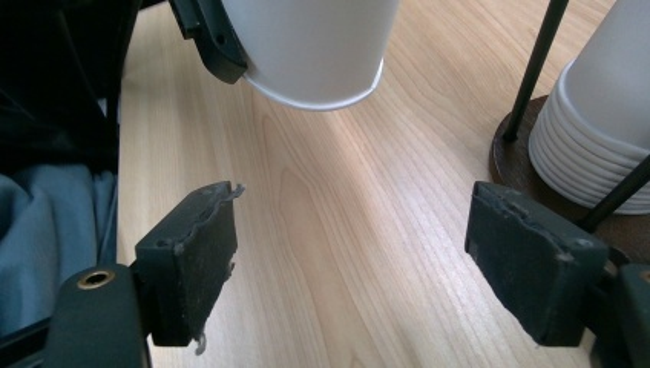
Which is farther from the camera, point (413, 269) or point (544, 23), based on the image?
point (413, 269)

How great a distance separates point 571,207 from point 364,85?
0.415 feet

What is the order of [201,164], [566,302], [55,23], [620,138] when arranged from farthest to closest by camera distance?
[55,23] > [201,164] > [620,138] > [566,302]

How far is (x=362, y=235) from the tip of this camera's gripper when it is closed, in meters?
0.088

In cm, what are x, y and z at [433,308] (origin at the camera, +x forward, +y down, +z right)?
(16.8, 6.3, 5.6)

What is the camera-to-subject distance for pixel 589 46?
0.144 m

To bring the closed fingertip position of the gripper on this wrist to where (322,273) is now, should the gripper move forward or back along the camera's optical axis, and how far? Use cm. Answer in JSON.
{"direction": "forward", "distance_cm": 7.7}

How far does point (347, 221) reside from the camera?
204mm

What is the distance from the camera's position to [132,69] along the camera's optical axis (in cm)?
34.0

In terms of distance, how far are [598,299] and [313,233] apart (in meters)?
0.154

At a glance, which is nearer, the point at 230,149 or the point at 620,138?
the point at 620,138

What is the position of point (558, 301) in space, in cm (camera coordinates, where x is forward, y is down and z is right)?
(6.5, 2.3, 4.6)

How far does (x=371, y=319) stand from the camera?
0.171 meters

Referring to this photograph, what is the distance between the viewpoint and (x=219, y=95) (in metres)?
0.291

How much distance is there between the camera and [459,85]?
0.248 m

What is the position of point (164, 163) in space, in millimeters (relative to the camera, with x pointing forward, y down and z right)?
(259, -17, -124)

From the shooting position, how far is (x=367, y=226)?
0.655ft

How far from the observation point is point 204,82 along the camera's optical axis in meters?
0.306

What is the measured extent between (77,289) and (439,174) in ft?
0.632

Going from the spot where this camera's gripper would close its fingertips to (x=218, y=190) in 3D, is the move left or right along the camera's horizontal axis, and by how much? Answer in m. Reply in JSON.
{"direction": "left", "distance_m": 0.038}

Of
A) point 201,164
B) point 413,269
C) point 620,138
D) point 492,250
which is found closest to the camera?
point 492,250

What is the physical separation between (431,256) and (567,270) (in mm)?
123

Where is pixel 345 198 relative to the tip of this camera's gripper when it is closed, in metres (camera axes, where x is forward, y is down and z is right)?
(0.100, 0.000, 0.005)

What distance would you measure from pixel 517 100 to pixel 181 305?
185mm

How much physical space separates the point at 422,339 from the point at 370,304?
30mm

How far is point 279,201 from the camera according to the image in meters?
0.220

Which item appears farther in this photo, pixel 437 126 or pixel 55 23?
pixel 55 23
